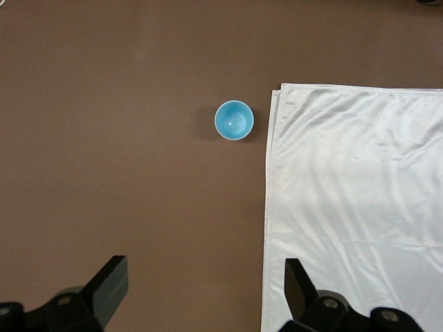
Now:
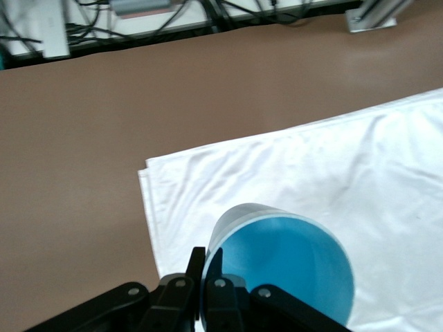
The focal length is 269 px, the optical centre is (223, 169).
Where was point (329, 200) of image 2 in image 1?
[403, 150]
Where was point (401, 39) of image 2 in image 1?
out of view
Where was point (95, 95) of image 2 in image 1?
[256, 24]
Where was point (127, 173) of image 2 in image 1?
[263, 89]
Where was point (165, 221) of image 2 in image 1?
[280, 131]
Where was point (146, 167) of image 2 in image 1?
[279, 88]
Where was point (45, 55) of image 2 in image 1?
out of view
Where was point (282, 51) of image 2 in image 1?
[410, 24]
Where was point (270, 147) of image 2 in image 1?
[373, 99]
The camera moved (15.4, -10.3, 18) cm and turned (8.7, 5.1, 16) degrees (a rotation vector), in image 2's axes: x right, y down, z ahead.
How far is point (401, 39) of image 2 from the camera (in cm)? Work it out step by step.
Match in image 1: out of view, so can't triangulate
Depth by eye ≈ 47.0 cm
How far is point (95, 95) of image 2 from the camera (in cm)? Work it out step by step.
Match in image 1: (256, 24)
Lens distortion: small
Corrected for the turn = (256, 24) rotated by (-8.7, -5.1, -16) degrees = (198, 73)
Parallax in x = 198 - 95 = 103 px
Pixels from centre = 198 - 223 = -25 px
Depth = (focal length × move right - pixels from centre × move ahead) / parallax = (269 × 15.4 - (-25) × 18) / 103 = (4142.6 - (-450)) / 103 = 4592.6 / 103 = 44.6 cm
